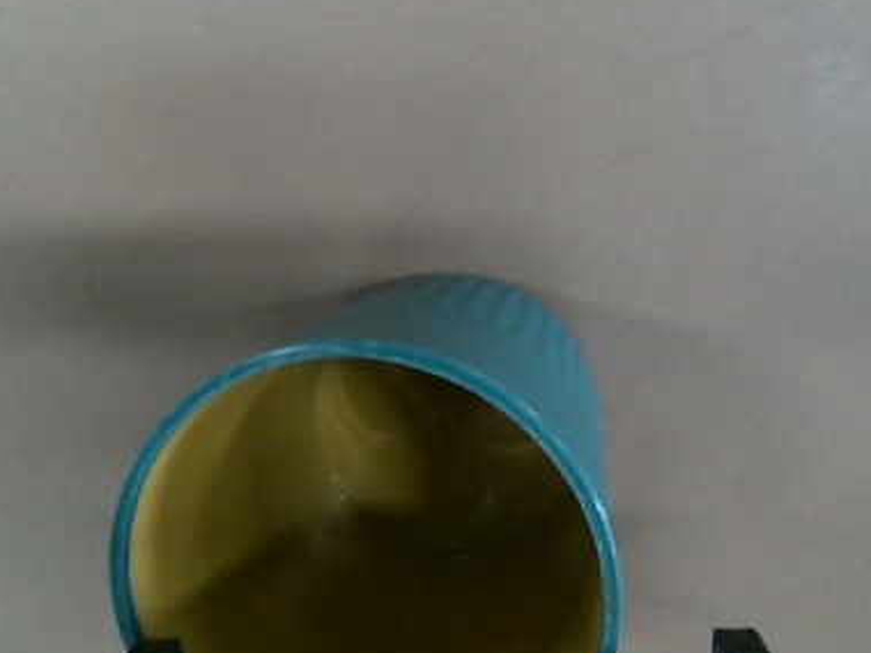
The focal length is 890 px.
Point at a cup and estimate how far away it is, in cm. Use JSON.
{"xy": [364, 527], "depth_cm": 22.2}
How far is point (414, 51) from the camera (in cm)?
21.4
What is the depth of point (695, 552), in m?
0.230
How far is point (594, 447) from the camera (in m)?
0.172
